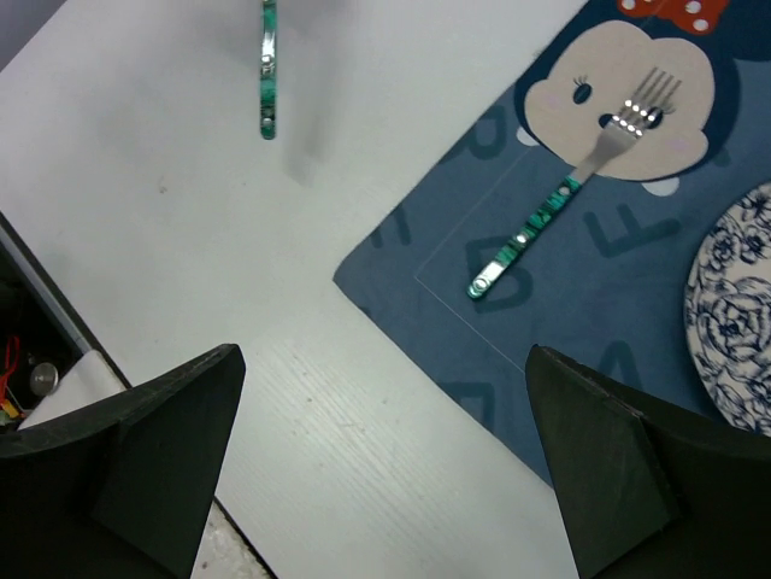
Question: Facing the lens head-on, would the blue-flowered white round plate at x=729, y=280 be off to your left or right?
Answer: left

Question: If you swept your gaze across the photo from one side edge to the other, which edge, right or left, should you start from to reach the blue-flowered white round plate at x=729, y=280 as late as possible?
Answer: left

